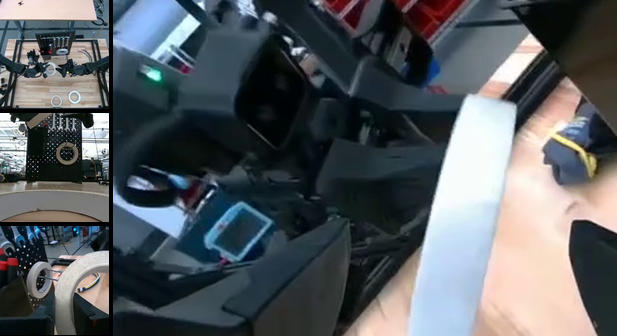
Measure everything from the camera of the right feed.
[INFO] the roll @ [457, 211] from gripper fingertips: 1.2 cm.
